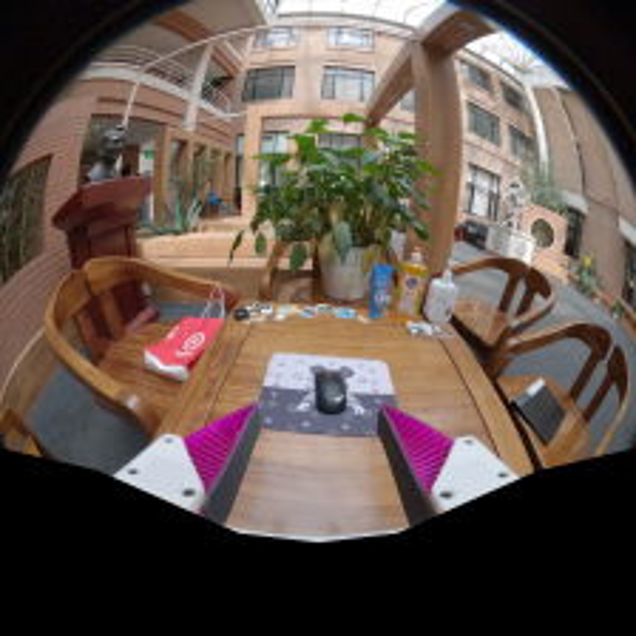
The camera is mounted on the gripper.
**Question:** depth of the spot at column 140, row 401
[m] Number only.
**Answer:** 0.40

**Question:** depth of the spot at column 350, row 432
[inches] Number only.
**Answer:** 15

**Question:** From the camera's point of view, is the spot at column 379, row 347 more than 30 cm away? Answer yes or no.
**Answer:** yes

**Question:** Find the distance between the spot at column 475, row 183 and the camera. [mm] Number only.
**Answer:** 5603

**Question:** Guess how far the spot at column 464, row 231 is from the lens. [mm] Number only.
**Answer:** 5568

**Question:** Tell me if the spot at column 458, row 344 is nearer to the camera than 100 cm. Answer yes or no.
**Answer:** yes

